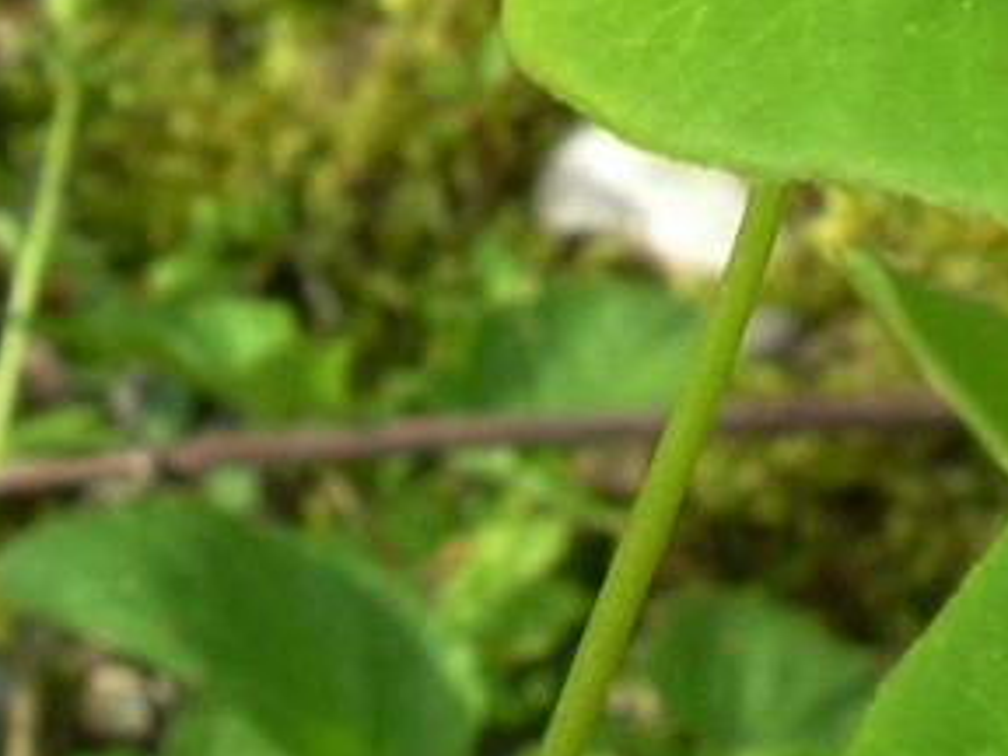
Input: Please report the distance between the lens and the white stone seen at <642, 201>. Report lengths in millimeters. No need to be exact.
Output: About 307 millimeters from the camera.
